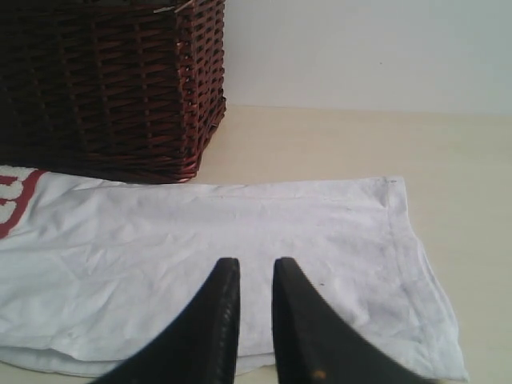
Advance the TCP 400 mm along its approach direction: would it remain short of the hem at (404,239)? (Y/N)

N

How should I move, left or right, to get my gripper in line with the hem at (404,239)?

right

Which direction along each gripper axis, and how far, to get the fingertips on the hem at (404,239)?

right: 150 mm, down: 122 mm and forward: 240 mm

